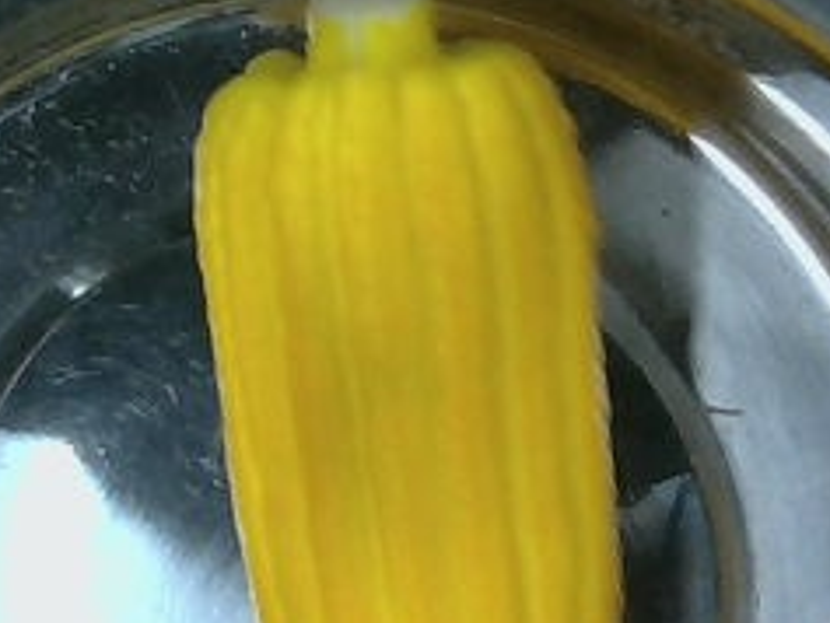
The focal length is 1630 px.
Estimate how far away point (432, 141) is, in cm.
20.9
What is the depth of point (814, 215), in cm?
24.8
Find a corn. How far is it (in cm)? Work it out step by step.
Position in the image: (397, 218)
Endpoints: (237, 507), (611, 482)
Size in pixels = sqrt((611 - 237)**2 + (507 - 482)**2) = 375 px
Physical size ~ 5.1 cm
Depth = focal length * physical size / size in pixels = 1630 * 5.1 / 375 = 22.2 cm
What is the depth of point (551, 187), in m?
0.214
